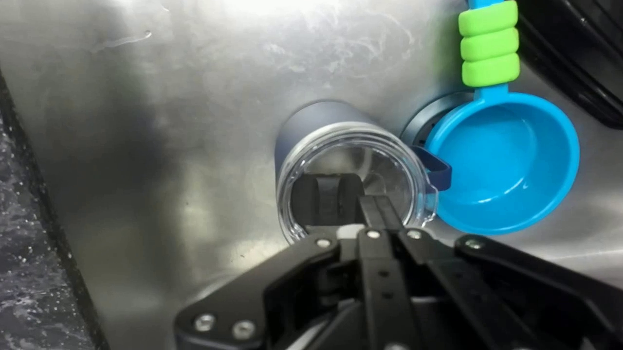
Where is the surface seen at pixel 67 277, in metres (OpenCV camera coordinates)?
(-0.121, 0.050, 0.178)

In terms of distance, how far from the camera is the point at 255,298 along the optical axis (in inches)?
3.67

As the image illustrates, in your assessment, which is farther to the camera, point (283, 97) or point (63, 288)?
point (283, 97)

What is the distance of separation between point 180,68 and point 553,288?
0.275m

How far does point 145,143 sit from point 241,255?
135 millimetres

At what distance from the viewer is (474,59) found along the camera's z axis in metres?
0.263

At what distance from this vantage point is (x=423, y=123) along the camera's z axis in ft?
0.994

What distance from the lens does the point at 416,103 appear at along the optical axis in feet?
0.987

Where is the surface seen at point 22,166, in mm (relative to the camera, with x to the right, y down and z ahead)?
(-125, -4, 154)

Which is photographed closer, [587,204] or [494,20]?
[494,20]

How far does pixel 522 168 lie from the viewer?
1.060 feet

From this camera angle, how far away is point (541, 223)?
34.9 cm

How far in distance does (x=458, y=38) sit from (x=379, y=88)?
72 mm

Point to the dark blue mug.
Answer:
[314,120]

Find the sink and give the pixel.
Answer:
(214, 122)

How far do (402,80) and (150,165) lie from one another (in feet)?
0.738

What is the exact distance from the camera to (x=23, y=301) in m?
0.178

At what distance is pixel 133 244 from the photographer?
334 millimetres

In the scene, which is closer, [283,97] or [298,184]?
[298,184]
